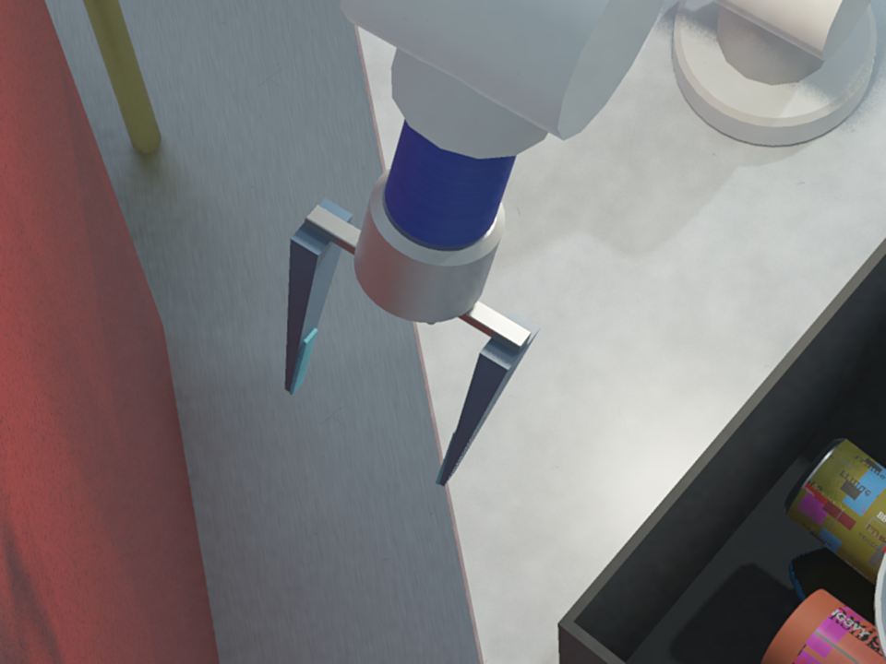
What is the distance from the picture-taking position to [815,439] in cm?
180.2

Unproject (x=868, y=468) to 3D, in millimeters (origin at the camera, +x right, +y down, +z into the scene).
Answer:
(229, 74, 1681)

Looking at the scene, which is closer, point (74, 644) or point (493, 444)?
point (74, 644)

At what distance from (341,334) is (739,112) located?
3.175 ft

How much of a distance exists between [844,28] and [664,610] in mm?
344

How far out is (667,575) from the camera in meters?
1.69

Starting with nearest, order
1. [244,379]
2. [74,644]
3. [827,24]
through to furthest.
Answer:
[74,644], [827,24], [244,379]

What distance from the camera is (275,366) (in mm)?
2755

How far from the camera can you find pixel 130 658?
73.77 inches

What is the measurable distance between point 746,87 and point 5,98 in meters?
0.43

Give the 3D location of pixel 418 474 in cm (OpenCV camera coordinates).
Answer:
(-2.1, 12.4, 271.4)

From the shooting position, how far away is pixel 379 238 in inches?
52.14

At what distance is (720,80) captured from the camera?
6.064 feet

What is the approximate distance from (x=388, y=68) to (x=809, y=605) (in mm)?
462

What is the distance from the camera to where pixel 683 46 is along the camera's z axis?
1.86m

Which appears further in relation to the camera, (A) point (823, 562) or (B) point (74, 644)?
(A) point (823, 562)

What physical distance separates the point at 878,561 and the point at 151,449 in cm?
82.6

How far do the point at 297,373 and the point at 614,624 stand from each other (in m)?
0.28

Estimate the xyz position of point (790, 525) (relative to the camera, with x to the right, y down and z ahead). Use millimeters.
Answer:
(199, 111, 1784)

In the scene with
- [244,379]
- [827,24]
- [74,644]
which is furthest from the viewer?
[244,379]

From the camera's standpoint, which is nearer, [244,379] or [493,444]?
[493,444]

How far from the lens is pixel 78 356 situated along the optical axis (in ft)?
6.28

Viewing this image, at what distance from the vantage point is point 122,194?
2.82 metres
